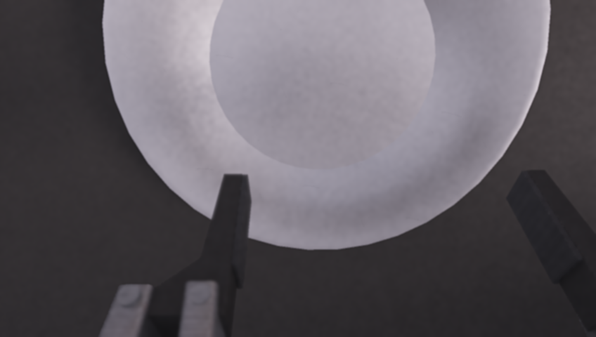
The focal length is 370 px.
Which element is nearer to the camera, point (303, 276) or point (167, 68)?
point (167, 68)

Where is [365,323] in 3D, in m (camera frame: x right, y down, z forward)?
(0.041, 0.096, 0.230)

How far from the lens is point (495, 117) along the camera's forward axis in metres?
0.155

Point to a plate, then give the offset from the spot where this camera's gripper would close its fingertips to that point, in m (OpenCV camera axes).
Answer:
(325, 104), offset (-0.013, -0.034, 0.052)

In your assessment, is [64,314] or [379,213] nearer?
[379,213]

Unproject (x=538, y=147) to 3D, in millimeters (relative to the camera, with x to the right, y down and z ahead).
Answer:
(114, -10, 177)

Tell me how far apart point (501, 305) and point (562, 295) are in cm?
3.5

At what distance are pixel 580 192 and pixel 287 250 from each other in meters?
0.153

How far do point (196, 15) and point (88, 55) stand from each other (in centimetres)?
5.4

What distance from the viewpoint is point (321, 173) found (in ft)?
0.590

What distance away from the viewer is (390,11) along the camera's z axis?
0.487 ft

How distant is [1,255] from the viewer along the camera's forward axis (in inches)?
8.32

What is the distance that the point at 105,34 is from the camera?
0.140 m

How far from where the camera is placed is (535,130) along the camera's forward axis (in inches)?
6.84

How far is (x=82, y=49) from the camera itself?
0.528ft

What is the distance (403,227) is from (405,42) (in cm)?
8.3

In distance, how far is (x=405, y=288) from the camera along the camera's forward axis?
0.217m

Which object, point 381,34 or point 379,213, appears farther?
point 379,213
